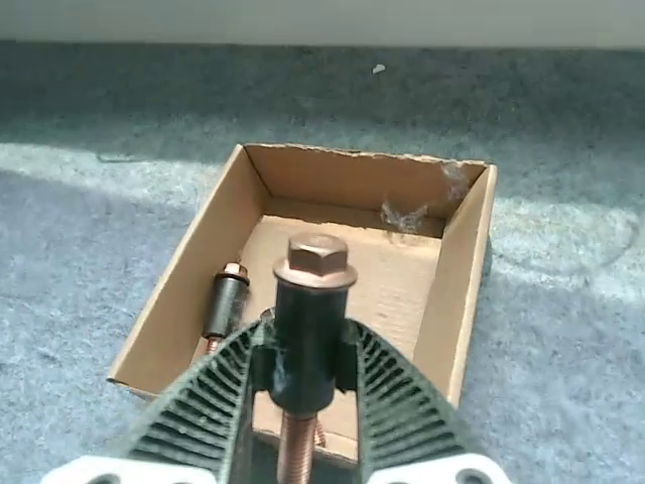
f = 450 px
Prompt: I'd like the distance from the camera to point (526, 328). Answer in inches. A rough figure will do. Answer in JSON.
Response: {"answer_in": 9}

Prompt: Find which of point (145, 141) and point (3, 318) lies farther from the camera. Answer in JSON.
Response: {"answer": "point (145, 141)"}

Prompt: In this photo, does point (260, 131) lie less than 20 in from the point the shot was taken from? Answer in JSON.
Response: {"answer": true}

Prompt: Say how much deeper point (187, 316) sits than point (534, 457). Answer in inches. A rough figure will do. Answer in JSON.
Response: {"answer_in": 2}

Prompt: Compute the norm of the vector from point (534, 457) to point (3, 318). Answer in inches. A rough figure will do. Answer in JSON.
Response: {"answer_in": 13}

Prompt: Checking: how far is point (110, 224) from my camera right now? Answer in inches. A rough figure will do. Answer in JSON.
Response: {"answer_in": 13}

